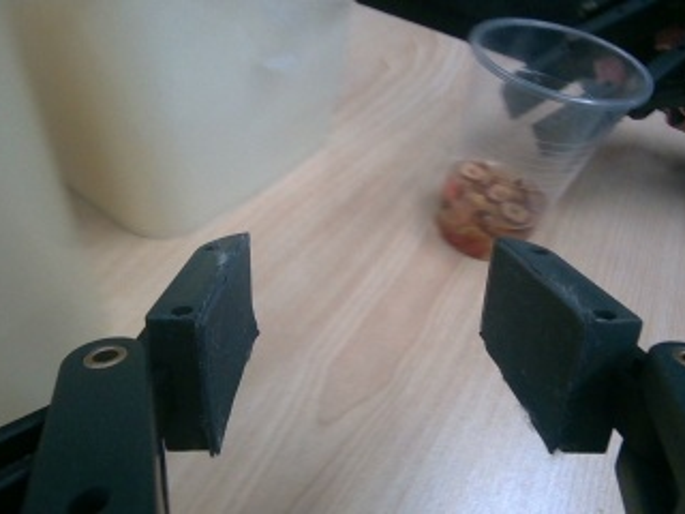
1. Is pixel column 399, row 37 farther from the camera than pixel column 95, row 142, or is it the other way around? Use a full sentence.
Comparing pixel column 95, row 142 and pixel column 399, row 37, the more distant object is pixel column 399, row 37.
2. I'd like the distance from the camera to pixel column 660, row 210. In cm, please. Use a full sentence.
Measured from the camera, pixel column 660, row 210 is 28.5 centimetres away.
3. If I'm looking through this camera, how far away is pixel column 131, row 46? In cm, please. Use a full sentence.
Pixel column 131, row 46 appears at a camera distance of 15.0 centimetres.
